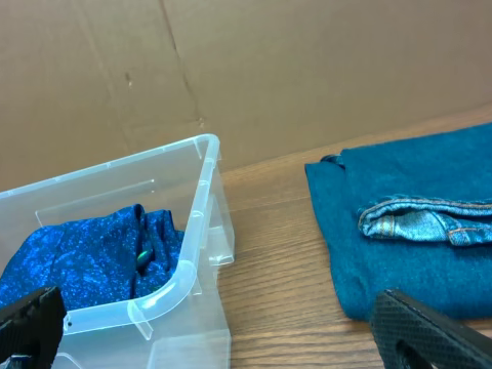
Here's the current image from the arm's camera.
1. Starting at the middle of the photo, does the path to the container seen at [162, 329] head towards or away from the right border?
away from
2. Which of the image's two halves, right or left, should you print if you want the part of the container seen at [162, 329] in the print?
left
